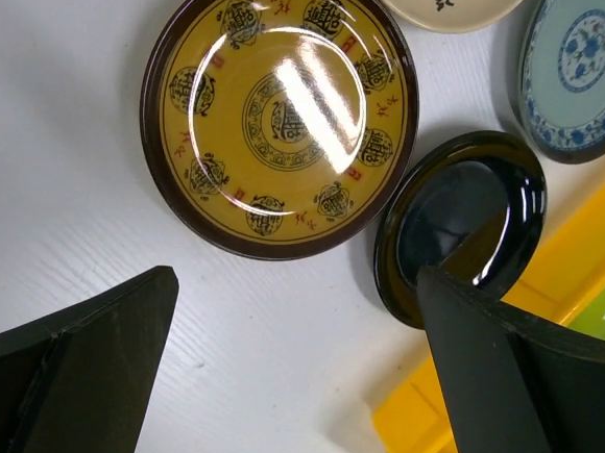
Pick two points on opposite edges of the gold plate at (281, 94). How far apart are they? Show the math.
True size ≈ 15.0 cm
Opposite edges: (141, 116), (417, 116)
Size in pixels = 417 - 141 = 276 px
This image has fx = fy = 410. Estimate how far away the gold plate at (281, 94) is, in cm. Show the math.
Depth = focal length * true size / size in pixels = 410 * 15.0 / 276 = 22.3 cm
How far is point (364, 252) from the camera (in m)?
0.278
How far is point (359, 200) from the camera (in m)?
0.251
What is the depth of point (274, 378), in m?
0.288
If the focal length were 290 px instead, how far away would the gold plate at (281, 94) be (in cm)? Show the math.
Depth = focal length * true size / size in pixels = 290 * 15.0 / 276 = 15.8 cm
